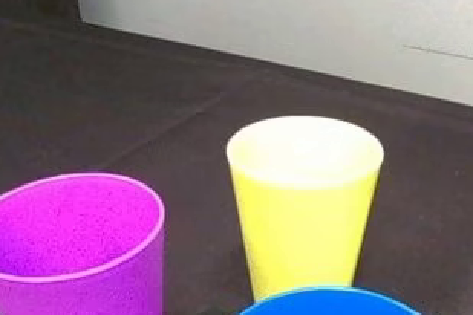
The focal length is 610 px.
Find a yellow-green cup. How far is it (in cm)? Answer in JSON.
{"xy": [302, 243], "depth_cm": 24.0}
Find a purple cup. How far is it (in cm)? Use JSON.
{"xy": [65, 251], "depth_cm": 23.6}
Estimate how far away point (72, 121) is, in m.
0.456
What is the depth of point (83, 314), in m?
0.186
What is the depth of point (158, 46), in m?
0.605
